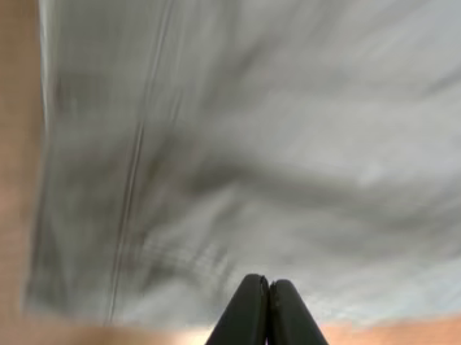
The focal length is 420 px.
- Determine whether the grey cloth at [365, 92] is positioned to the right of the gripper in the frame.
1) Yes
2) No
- 1
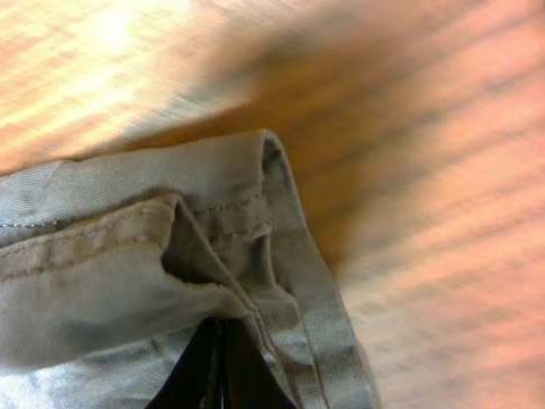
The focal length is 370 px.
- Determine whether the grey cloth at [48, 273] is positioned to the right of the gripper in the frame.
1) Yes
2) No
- 2
